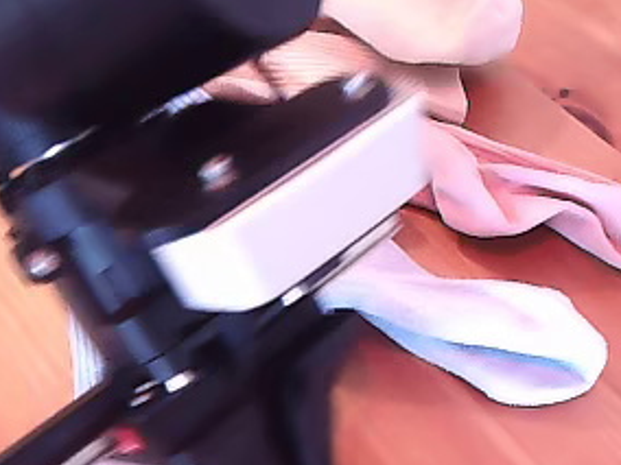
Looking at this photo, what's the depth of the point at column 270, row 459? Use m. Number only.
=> 0.292
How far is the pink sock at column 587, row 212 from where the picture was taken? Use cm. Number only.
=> 41.3
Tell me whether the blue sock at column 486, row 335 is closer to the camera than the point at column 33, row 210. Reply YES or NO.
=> NO
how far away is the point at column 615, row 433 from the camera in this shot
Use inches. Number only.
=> 14.9
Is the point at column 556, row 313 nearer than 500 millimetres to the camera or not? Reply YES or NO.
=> YES
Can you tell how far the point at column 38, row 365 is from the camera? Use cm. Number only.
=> 42.1
